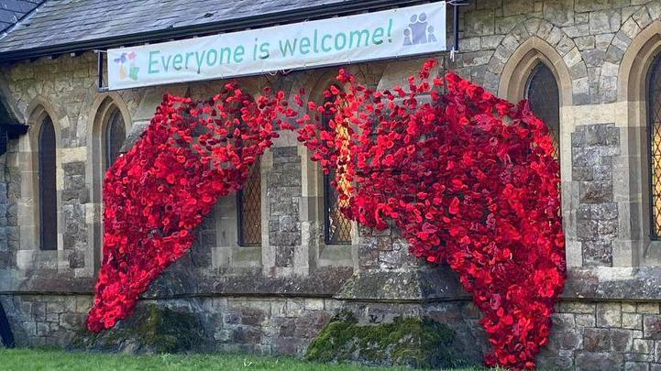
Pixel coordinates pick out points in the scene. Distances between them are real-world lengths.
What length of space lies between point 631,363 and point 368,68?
4615 mm

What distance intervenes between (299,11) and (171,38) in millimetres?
2362

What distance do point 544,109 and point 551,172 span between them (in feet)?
2.46

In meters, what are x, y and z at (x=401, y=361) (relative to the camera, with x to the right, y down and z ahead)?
(0.71, 1.78, 14.27)

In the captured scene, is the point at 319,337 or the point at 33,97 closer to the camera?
the point at 319,337

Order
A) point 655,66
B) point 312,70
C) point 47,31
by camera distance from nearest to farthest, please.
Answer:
1. point 655,66
2. point 312,70
3. point 47,31

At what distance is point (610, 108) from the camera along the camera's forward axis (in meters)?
14.2

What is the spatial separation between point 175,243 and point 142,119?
5.86 ft

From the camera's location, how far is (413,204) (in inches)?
587

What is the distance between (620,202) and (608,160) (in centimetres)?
45

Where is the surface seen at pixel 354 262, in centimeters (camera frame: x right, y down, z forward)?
(27, 88, 1620)

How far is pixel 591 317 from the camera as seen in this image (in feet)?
46.7

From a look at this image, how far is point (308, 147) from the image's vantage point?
1638 centimetres

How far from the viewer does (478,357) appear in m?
14.9

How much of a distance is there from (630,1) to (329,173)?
177 inches

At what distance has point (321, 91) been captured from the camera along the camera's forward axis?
55.5 ft

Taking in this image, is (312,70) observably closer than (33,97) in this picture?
Yes

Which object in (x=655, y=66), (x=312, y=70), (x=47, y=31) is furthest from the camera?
(x=47, y=31)

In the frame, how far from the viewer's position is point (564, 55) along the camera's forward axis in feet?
47.6

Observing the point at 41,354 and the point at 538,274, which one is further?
the point at 41,354

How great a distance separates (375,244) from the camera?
1525 cm

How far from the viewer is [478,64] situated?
1516 centimetres

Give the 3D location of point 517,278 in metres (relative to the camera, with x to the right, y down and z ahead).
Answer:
(1.94, 0.96, 14.62)
